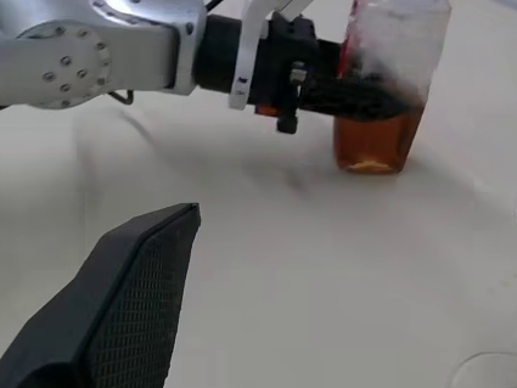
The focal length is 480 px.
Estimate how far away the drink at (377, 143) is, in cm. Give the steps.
True size ≈ 6.0 cm
Edge pixels: (333, 149), (413, 139)
Apparent size = √((413 - 333)² + (149 - 139)²) = 81 px
Depth = focal length × true size / apparent size = 480 × 6.0 / 81 = 35.6 cm
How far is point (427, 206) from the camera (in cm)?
34.4
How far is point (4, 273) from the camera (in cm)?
27.2
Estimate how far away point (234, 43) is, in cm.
31.4
